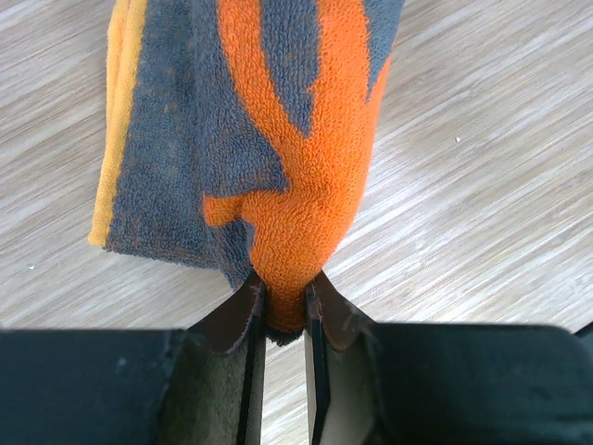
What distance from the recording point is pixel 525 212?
19.8cm

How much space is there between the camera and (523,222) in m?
0.199

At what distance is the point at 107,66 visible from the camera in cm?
14.1

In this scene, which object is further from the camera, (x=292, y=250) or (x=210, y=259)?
(x=210, y=259)

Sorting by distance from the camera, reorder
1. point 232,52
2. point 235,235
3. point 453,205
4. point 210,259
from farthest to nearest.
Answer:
point 453,205 > point 210,259 > point 235,235 > point 232,52

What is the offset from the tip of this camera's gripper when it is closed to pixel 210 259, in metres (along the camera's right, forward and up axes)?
(-0.034, 0.008, 0.003)

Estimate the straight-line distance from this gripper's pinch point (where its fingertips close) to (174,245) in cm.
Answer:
4.9

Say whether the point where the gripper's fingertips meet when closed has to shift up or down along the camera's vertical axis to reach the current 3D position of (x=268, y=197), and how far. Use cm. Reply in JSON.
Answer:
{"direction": "up", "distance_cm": 2.7}

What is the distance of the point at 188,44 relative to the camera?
136 millimetres

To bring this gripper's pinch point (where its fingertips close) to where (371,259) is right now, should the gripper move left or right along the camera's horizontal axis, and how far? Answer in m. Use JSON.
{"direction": "right", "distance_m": 0.041}

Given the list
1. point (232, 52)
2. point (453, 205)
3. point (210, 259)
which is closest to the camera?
point (232, 52)

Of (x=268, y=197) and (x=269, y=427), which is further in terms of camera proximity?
(x=269, y=427)

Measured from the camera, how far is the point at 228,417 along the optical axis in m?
0.058

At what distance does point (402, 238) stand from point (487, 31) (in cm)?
10.8

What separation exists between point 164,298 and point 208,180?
0.074m

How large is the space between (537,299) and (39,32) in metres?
0.279

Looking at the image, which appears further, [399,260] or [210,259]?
[399,260]

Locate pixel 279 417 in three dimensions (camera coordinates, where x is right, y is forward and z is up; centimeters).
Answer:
(-1.0, 19.7, -10.5)

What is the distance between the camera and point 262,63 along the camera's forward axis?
4.06 inches

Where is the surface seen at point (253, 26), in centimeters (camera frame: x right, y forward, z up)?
(-1.2, 10.1, 5.6)

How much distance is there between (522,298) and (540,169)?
0.074 meters

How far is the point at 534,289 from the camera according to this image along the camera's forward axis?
0.210 meters

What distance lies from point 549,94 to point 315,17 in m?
0.154

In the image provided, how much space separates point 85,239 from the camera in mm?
159

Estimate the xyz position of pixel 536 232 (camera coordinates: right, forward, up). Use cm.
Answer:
(13.4, 20.2, -0.4)

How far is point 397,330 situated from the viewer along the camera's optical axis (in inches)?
1.36

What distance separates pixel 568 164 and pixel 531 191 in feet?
0.084
